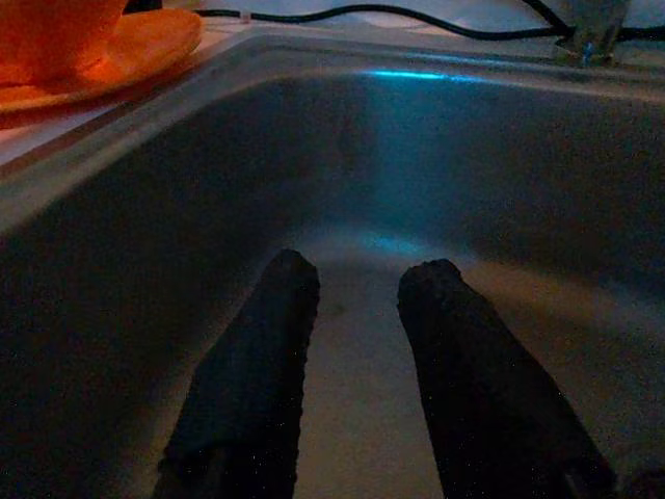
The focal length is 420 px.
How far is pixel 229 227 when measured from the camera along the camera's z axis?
0.298 meters

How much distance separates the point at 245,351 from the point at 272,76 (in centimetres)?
25.9

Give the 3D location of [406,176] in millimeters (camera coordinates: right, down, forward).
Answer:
(58, -54, 319)

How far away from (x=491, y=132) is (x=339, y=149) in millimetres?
108

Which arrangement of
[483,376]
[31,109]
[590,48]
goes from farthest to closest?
1. [590,48]
2. [31,109]
3. [483,376]

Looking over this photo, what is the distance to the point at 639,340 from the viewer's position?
30.0 cm

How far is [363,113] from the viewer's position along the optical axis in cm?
29.9

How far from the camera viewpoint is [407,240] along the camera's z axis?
0.347 m

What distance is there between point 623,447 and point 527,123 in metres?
0.212

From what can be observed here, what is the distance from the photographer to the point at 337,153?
0.316 m

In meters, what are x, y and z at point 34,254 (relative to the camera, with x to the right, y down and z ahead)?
(-0.128, 0.003, 0.179)

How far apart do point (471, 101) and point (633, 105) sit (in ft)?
0.297

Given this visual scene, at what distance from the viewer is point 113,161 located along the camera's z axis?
0.213 meters

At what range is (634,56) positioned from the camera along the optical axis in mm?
273

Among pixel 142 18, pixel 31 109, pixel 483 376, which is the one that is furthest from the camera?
pixel 142 18

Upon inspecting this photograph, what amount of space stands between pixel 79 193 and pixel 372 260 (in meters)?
0.222

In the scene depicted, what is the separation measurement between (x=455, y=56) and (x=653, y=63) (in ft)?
0.402

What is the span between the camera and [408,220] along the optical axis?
340mm

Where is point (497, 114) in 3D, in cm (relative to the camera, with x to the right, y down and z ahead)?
(10.8, -8.6, 27.0)

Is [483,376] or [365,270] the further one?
[365,270]

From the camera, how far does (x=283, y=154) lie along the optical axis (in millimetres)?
305

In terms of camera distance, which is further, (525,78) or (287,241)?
(287,241)

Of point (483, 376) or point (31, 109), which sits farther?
point (31, 109)
